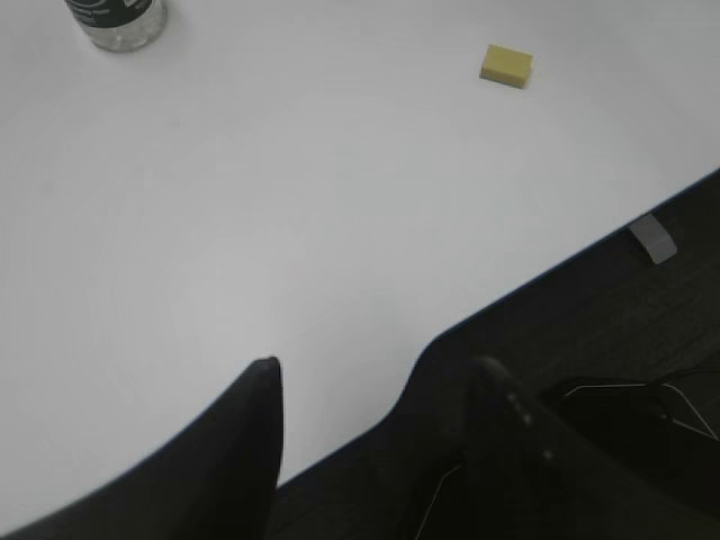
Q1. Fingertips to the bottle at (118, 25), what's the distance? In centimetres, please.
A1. The bottle at (118, 25) is located 35.0 centimetres from the end effector's fingertips.

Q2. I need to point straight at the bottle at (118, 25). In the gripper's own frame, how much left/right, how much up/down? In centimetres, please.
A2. To line the gripper up with the bottle at (118, 25) in its own frame, it should move 16.5 centimetres to the left and 7.9 centimetres up.

